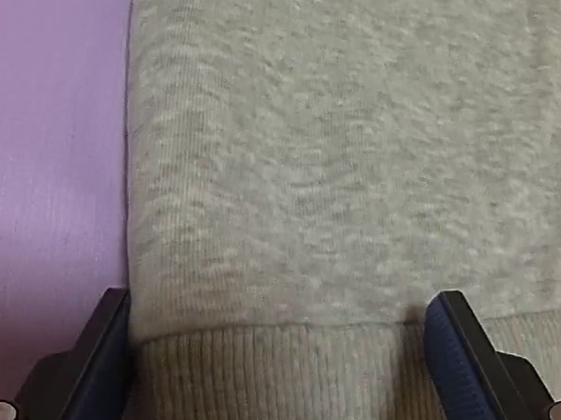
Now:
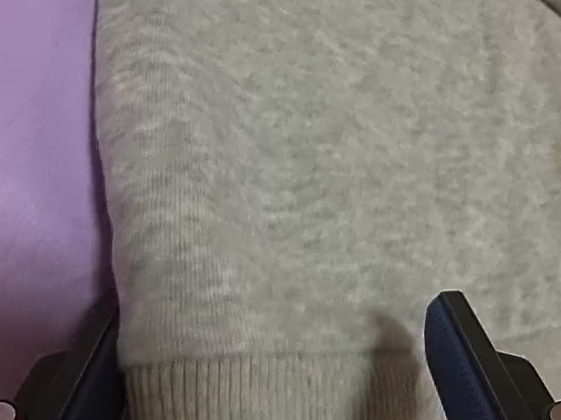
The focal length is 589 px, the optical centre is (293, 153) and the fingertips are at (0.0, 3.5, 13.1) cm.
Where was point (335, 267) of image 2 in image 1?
[365, 238]
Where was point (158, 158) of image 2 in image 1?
[171, 147]
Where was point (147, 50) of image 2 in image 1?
[169, 45]
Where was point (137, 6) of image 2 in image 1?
[164, 6]
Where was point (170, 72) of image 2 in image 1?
[190, 65]
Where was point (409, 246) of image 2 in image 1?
[443, 217]
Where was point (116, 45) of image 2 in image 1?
[145, 44]
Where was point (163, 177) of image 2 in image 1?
[173, 165]
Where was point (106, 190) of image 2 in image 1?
[128, 181]
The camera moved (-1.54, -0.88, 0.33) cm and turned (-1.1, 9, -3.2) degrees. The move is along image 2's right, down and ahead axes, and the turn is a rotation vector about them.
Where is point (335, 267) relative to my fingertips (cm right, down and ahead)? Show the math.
Same point in image 1: (365, 238)
Lens distortion: small
Corrected for the turn = (365, 238) rotated by (1.1, -9, 3.2) degrees = (268, 227)
Parallax in x = 268 - 335 = -67 px
Pixels from centre = 268 - 293 = -25 px
Depth = (focal length × move right - pixels from centre × move ahead) / parallax = (589 × (-1.54) - (-25) × 0.33) / (-67) = (-907.06 - (-8.25)) / (-67) = -898.81 / (-67) = 13.4 cm
Right of the camera = (x - centre x) × depth / focal length = (335 - 293) × 13.4 / 589 = 1.0 cm
Down from the camera = (y - centre y) × depth / focal length = (267 - 153) × 13.4 / 589 = 2.6 cm
Offset = (right, down, depth) - fingertips = (1.0, 2.6, 13.4) - (0.0, 3.5, 13.1) = (1.0, -0.9, 0.3) cm
Between the fingers? maybe
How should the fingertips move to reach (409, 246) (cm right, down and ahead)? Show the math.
Same point in image 1: (443, 217)
Lens distortion: small
Corrected for the turn = (443, 217) rotated by (1.1, -9, 3.2) degrees = (344, 210)
Parallax in x = 344 - 409 = -65 px
Pixels from centre = 344 - 293 = 51 px
Depth = (focal length × move right - pixels from centre × move ahead) / parallax = (589 × (-1.54) - 51 × 0.33) / (-65) = (-907.06 - 16.83) / (-65) = -923.89 / (-65) = 14.2 cm
Right of the camera = (x - centre x) × depth / focal length = (409 - 293) × 14.2 / 589 = 2.8 cm
Down from the camera = (y - centre y) × depth / focal length = (246 - 153) × 14.2 / 589 = 2.2 cm
Offset = (right, down, depth) - fingertips = (2.8, 2.2, 14.2) - (0.0, 3.5, 13.1) = (2.8, -1.3, 1.1) cm
Between the fingers? maybe
